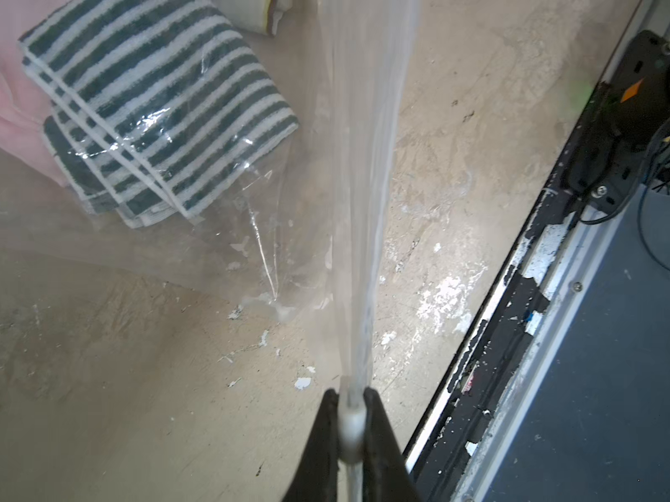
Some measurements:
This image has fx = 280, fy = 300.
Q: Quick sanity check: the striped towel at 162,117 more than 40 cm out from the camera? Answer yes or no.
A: No.
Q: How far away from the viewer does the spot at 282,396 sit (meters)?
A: Around 0.302 m.
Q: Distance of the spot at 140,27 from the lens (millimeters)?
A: Around 245 mm.
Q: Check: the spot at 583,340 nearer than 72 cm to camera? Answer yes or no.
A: Yes.
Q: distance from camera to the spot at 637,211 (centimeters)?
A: Around 29.7 cm.
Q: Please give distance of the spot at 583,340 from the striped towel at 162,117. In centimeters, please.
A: Around 47.8 cm.
